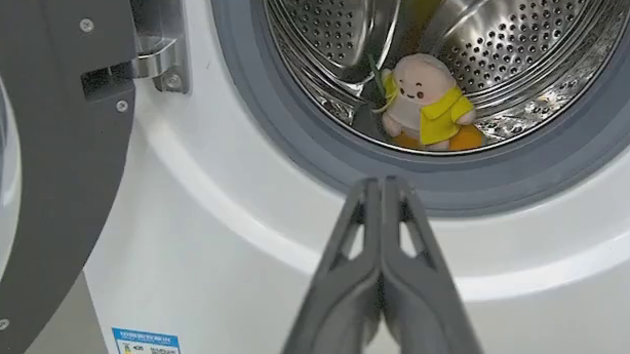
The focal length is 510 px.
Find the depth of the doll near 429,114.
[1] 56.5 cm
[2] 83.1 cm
1
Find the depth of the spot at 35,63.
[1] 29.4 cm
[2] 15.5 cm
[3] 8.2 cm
1
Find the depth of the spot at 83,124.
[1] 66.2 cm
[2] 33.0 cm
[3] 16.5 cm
2
